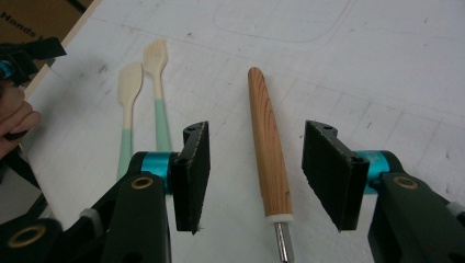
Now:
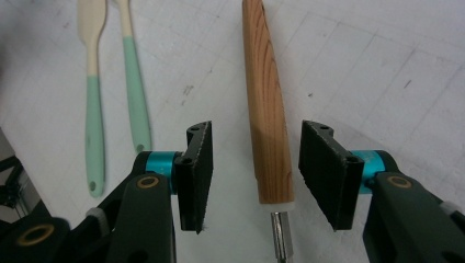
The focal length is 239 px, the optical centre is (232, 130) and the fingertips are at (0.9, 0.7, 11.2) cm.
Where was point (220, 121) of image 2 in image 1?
[232, 159]
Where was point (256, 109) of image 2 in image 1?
[260, 145]
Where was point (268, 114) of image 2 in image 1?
[269, 148]
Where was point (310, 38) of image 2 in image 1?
[298, 97]
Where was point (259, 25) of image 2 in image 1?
[260, 88]
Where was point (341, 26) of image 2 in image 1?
[319, 88]
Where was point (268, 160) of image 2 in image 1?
[271, 181]
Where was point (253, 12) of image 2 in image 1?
[256, 80]
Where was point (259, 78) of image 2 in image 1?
[261, 123]
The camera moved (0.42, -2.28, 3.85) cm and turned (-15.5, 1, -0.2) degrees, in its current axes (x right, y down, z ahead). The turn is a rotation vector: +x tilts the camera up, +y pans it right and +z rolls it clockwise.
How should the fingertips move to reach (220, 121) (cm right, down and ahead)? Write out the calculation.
In image 1: (232, 159)
Lens distortion: small
With the camera's turn undone = (232, 159) rotated by (15.5, -1, 0.2) degrees = (228, 94)
Shift in y = 94 - 121 = -27 px
Pixels from centre = 94 - 130 = -36 px
Depth = (focal length · move down - pixels from centre · move ahead) / shift = (239 · (-2.28) - (-36) · 3.85) / (-27) = (-544.92 - (-138.6)) / (-27) = -406.32 / (-27) = 15.0 cm
Right of the camera = (x - centre x) · depth / focal length = (220 - 232) · 15.0 / 239 = -0.8 cm
Down from the camera = (y - centre y) · depth / focal length = (121 - 130) · 15.0 / 239 = -0.6 cm
From the fingertips = (right, down, depth) - fingertips = (-0.8, -0.6, 15.0) - (0.9, 0.7, 11.2) = (-1.7, -1.3, 3.8) cm
Would the fingertips close on that exact spot? no
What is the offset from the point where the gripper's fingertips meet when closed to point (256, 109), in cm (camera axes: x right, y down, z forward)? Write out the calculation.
In image 1: (260, 145)
Lens distortion: small
With the camera's turn undone = (260, 145) rotated by (15.5, -1, 0.2) degrees = (256, 80)
Shift in y = 80 - 109 = -29 px
Pixels from centre = 80 - 130 = -50 px
Depth = (focal length · move down - pixels from centre · move ahead) / shift = (239 · (-2.28) - (-50) · 3.85) / (-29) = (-544.92 - (-192.5)) / (-29) = -352.42 / (-29) = 12.2 cm
Right of the camera = (x - centre x) · depth / focal length = (256 - 232) · 12.2 / 239 = 1.2 cm
Down from the camera = (y - centre y) · depth / focal length = (109 - 130) · 12.2 / 239 = -1.1 cm
From the fingertips = (right, down, depth) - fingertips = (1.2, -1.1, 12.2) - (0.9, 0.7, 11.2) = (0.3, -1.8, 1.0) cm
Would the fingertips close on that exact spot? maybe
